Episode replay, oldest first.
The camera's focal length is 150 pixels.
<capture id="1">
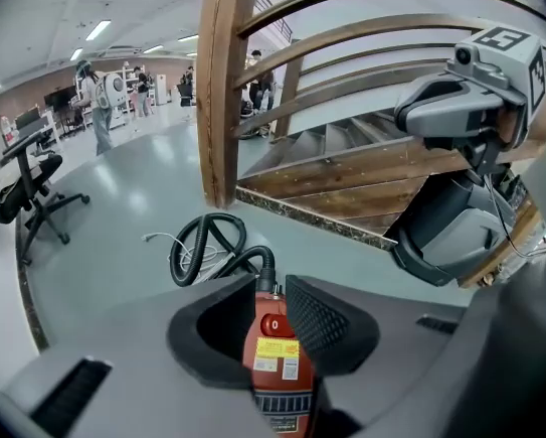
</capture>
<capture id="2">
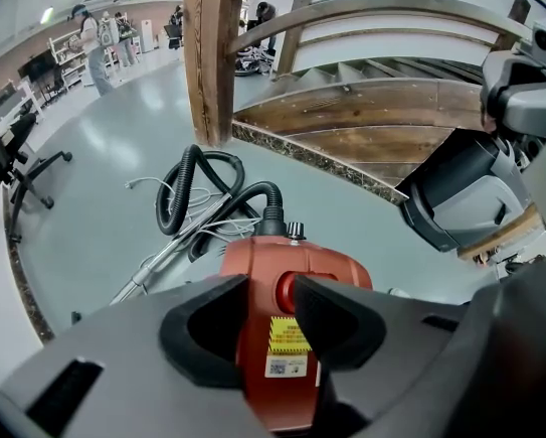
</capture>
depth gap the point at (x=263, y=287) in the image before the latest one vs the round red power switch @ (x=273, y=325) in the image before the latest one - 7.4 inches
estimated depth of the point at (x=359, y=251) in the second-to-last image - 33.8 inches
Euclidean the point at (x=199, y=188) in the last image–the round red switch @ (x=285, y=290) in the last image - 23.6 inches
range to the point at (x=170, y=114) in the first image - 131.9 inches
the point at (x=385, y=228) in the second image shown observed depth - 27.7 inches
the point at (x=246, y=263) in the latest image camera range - 4.8 inches
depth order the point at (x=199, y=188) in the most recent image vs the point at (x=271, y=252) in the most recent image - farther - The point at (x=199, y=188) in the most recent image
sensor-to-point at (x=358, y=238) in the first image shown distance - 35.1 inches
